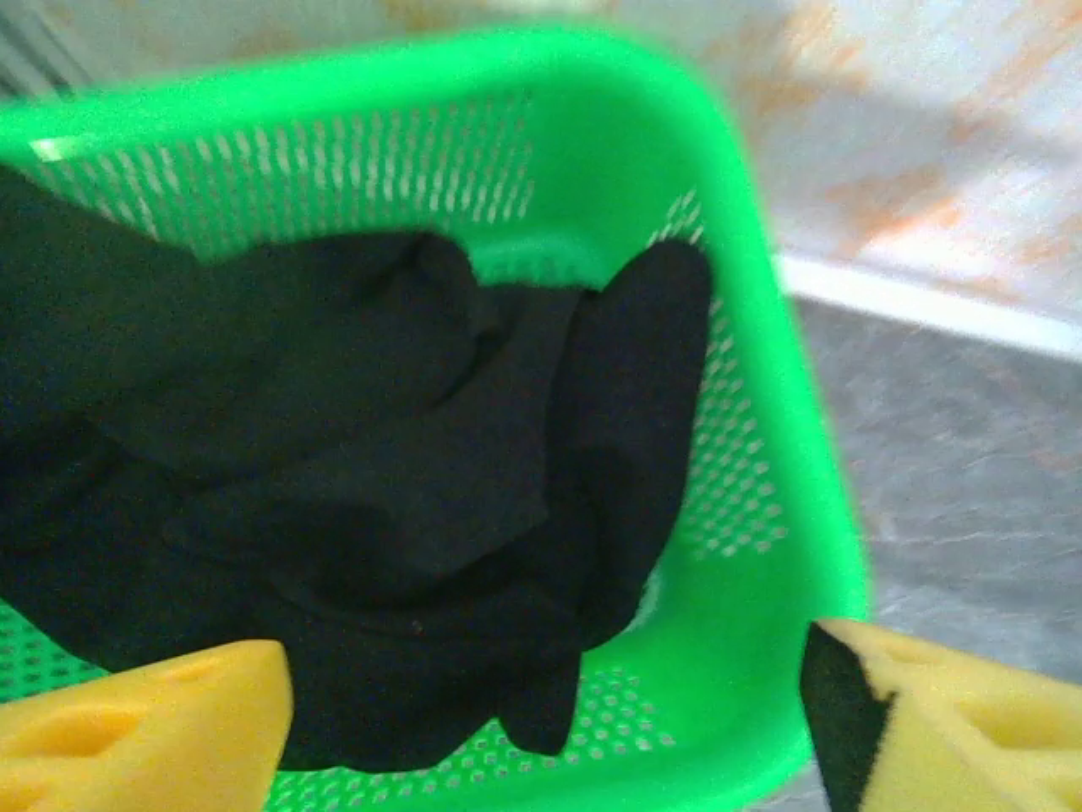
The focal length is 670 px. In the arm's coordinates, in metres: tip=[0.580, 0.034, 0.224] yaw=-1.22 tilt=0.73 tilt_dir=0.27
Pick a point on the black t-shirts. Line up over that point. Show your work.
Black t-shirts: at (372, 489)
Spot straight below the gripper: (521, 622)
Gap right in the picture ≈ -0.043 m
Gap up in the picture ≈ 0.038 m
Picture right, in the arm's axes = (cos(yaw), sin(yaw)) = (cos(-1.22), sin(-1.22)) = (0.344, -0.939)
Picture up, in the arm's axes = (-sin(yaw), cos(yaw)) = (0.939, 0.344)
Move = gap right · picture right + gap up · picture up = -0.043 · (0.344, -0.939) + 0.038 · (0.939, 0.344) = (0.021, 0.053) m
New position = tip + move = (0.580, 0.034) + (0.021, 0.053) = (0.601, 0.087) m
Distance to move = √(0.021² + 0.053²) = 0.057 m
Lined up before the move (within 0.02 m)? 0.057 ≥ 0.02, so no
